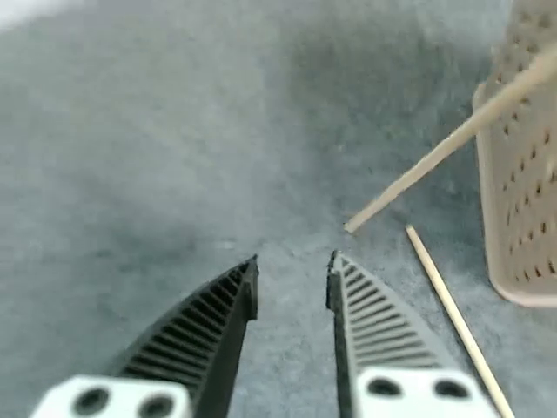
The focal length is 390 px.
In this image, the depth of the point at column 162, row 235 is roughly 29 cm.
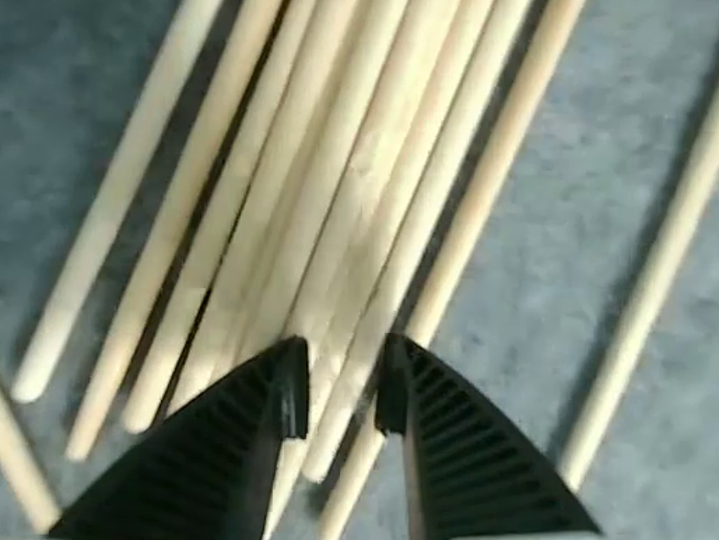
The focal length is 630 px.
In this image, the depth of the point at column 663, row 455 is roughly 16 cm.
